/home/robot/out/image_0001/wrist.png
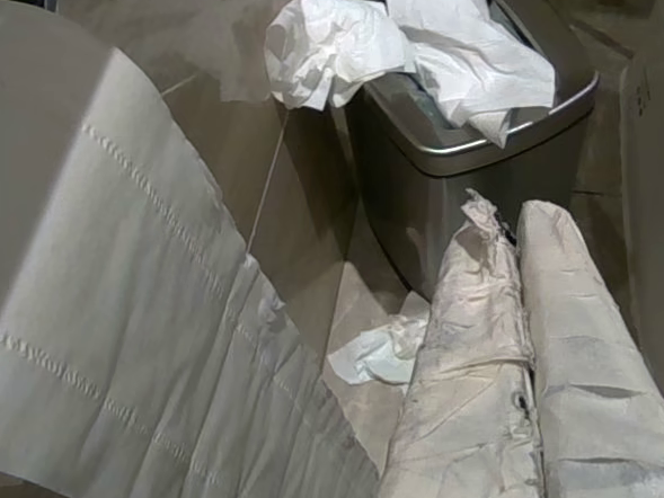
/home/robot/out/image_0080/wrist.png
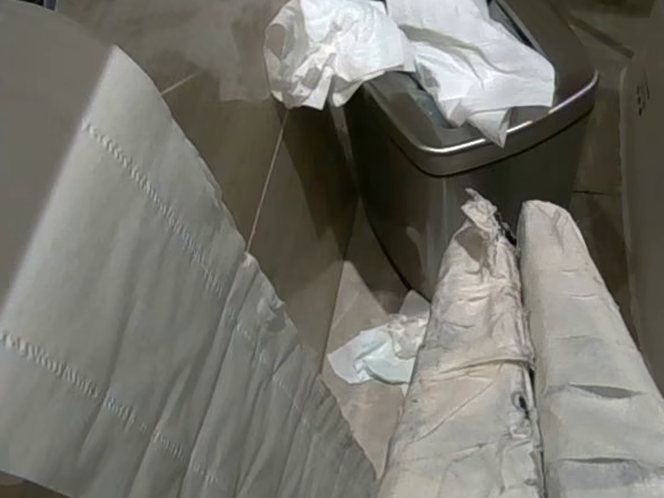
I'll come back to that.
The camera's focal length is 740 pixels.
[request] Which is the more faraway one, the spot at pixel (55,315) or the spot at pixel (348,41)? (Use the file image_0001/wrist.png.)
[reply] the spot at pixel (348,41)
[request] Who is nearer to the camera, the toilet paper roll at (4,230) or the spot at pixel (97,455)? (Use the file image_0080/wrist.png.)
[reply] the toilet paper roll at (4,230)
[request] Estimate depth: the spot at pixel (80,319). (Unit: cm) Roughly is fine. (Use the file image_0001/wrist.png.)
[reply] about 18 cm
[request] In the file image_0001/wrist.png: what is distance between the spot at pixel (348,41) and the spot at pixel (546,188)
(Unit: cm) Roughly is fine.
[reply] about 21 cm
